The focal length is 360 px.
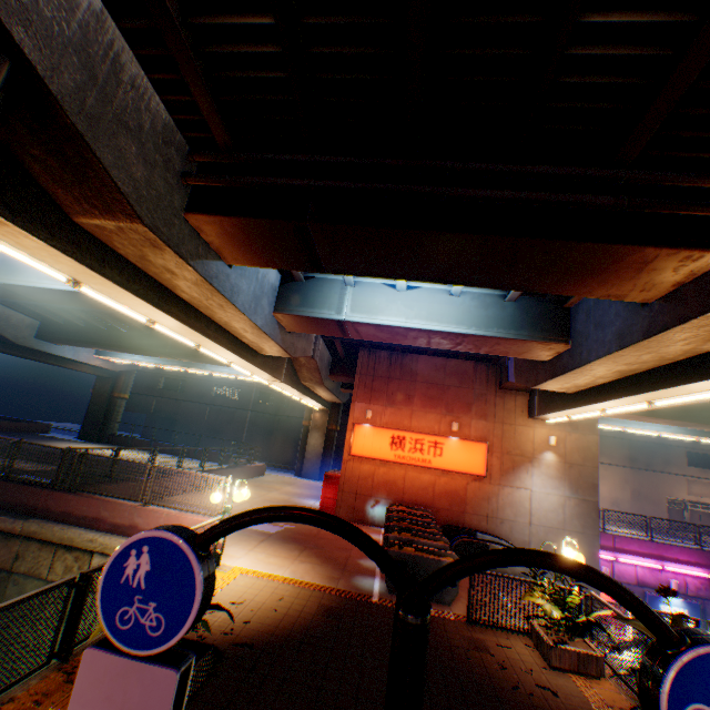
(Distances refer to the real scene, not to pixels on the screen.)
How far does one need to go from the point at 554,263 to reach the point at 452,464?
42.2 feet

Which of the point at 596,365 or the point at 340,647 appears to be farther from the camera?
the point at 596,365

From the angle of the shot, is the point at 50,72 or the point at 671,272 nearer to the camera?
the point at 50,72

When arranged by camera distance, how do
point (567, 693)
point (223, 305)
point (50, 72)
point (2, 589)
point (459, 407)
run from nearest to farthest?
point (50, 72) < point (567, 693) < point (223, 305) < point (2, 589) < point (459, 407)

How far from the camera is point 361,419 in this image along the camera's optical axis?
1864cm

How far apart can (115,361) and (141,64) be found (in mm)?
33439

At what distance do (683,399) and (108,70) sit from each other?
13.6m

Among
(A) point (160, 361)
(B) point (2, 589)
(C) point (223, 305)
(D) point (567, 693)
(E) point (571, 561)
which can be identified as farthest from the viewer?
(A) point (160, 361)

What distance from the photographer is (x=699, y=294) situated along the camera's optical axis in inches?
247

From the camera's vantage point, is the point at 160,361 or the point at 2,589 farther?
the point at 160,361

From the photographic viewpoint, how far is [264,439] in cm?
4581

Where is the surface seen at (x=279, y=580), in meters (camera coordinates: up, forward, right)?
(-5.90, 9.27, -1.99)

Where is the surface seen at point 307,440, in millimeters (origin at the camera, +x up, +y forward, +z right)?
(-7712, 31844, -4229)

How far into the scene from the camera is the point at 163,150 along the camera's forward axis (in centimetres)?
627

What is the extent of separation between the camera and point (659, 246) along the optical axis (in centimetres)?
592

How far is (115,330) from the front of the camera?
83.5 ft

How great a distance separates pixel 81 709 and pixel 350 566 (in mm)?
10747

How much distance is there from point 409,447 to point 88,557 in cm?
1300

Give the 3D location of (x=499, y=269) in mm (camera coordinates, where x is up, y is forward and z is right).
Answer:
(1771, 7312, 2982)

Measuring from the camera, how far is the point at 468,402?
1831cm

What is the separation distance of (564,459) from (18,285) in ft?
81.0

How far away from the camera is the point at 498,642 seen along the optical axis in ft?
25.7

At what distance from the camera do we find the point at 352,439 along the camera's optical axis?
59.8ft
